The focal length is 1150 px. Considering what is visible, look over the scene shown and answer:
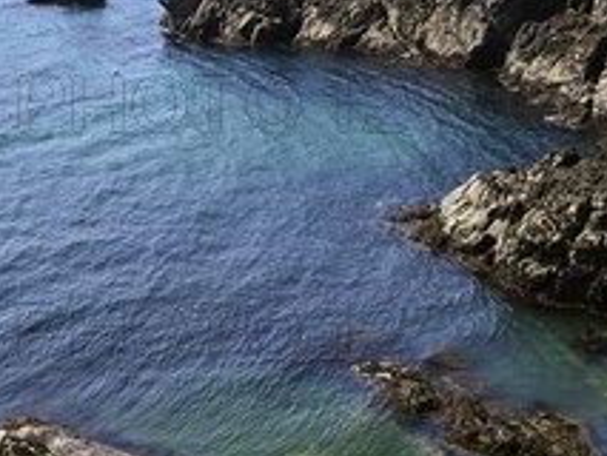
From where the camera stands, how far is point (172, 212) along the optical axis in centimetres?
5679

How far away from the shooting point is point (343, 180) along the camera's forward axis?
5953 centimetres

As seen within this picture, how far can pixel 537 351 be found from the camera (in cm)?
4051

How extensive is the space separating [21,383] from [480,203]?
66.8 feet

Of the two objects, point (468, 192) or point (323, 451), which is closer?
point (323, 451)

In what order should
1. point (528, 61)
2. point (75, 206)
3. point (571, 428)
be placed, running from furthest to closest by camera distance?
point (528, 61), point (75, 206), point (571, 428)

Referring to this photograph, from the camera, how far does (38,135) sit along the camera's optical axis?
69.5 metres

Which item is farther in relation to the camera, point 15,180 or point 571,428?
point 15,180

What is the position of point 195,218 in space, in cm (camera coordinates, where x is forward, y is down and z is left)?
(5581, -50, 526)

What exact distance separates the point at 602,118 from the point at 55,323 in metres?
33.4

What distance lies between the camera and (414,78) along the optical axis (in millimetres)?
76211

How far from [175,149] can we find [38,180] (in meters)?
8.43

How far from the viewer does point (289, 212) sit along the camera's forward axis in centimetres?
5576

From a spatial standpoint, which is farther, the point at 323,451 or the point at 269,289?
the point at 269,289

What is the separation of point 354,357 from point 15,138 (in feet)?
114

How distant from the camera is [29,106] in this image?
248ft

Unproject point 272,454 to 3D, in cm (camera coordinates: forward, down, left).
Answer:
(3621, 705, 98)

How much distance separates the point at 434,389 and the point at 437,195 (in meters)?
19.0

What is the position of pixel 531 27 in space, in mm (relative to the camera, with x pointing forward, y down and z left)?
(73138, -12847, -14554)

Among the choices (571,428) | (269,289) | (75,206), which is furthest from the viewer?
(75,206)

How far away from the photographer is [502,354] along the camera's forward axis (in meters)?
40.5

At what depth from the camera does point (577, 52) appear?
68365 mm

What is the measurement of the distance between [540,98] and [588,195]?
23.6 meters
